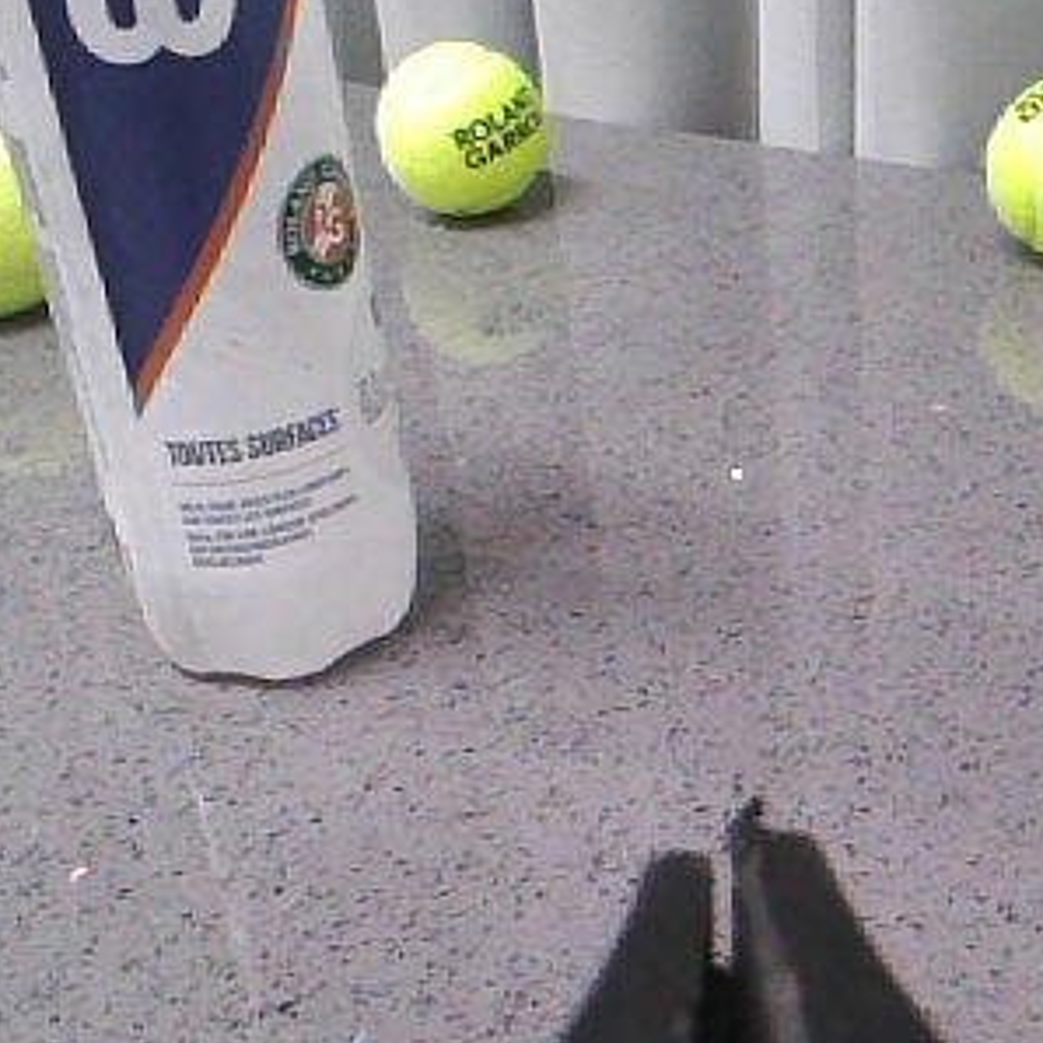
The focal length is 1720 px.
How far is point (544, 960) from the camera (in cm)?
34.6
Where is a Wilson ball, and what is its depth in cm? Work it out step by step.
Pixel: (460, 120)
Opposite edges: (462, 43), (462, 215)
Span in the image = 215 - 43 = 172 px
Real span ≈ 6.7 cm
Depth = focal length · real span / span in the image = 1720 · 6.7 / 172 = 67.0 cm
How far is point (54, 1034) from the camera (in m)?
0.336
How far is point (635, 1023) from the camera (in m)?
0.088
